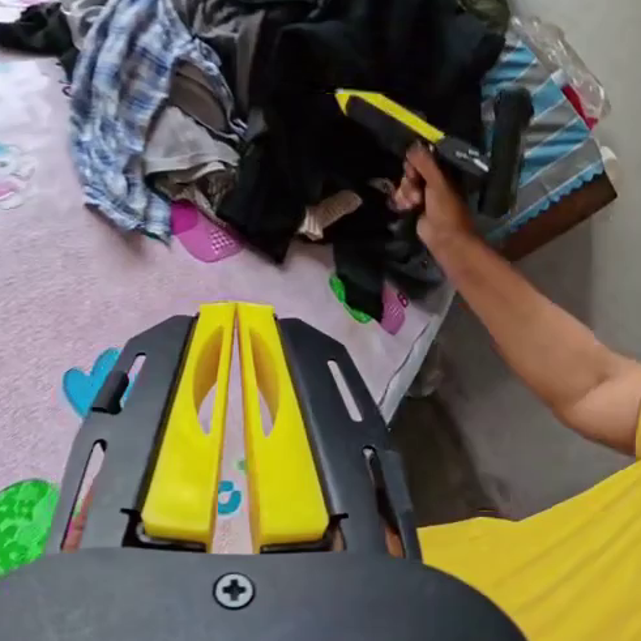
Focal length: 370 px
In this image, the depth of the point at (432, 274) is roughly 0.867m.
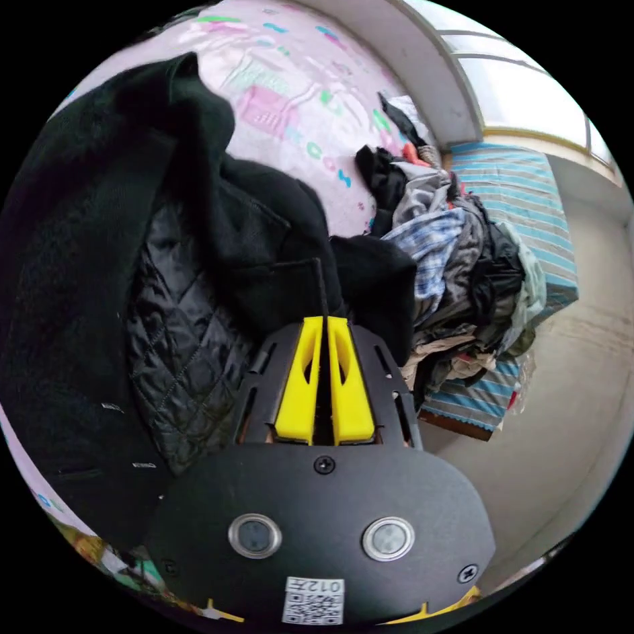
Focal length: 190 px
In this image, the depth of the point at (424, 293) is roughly 0.414m.
